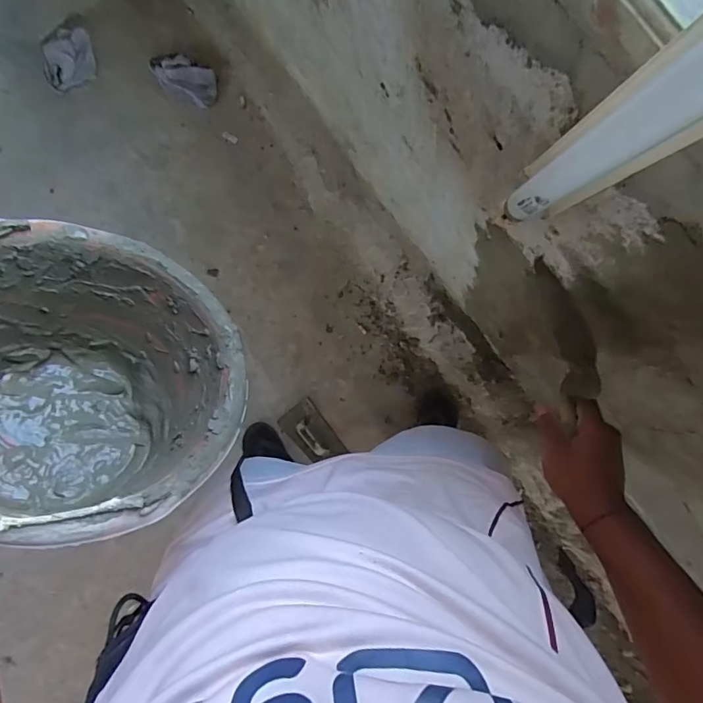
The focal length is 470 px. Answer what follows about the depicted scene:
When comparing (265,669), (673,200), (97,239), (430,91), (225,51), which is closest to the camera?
(265,669)

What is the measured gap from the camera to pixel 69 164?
1333mm

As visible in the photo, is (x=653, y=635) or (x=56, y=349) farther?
(x=56, y=349)

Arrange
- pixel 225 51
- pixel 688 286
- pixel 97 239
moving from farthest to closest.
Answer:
pixel 225 51 → pixel 97 239 → pixel 688 286

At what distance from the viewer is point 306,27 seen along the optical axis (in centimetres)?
83.4

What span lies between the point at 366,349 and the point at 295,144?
0.585 meters

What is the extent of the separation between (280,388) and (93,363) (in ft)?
2.562

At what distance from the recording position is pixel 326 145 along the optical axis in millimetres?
1243

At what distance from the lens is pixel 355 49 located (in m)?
0.678

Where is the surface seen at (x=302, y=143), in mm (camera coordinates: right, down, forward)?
(-130, -554, 1258)

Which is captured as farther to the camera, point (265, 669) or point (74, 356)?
point (74, 356)

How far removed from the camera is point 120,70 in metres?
1.279

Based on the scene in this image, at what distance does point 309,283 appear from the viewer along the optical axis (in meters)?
1.352

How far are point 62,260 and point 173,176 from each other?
3.274 feet

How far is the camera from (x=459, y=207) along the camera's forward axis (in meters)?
0.741

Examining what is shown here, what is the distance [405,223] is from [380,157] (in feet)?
0.774

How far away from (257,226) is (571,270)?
1.000 m

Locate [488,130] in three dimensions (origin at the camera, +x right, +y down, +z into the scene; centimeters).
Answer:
(13.9, -22.5, 48.1)

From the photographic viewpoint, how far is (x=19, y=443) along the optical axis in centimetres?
51.6

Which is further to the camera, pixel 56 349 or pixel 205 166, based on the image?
pixel 205 166

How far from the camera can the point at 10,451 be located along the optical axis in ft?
1.659

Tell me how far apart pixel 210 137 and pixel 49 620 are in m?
1.523

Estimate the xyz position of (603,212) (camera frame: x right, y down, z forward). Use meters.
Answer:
(0.216, -0.119, 0.406)
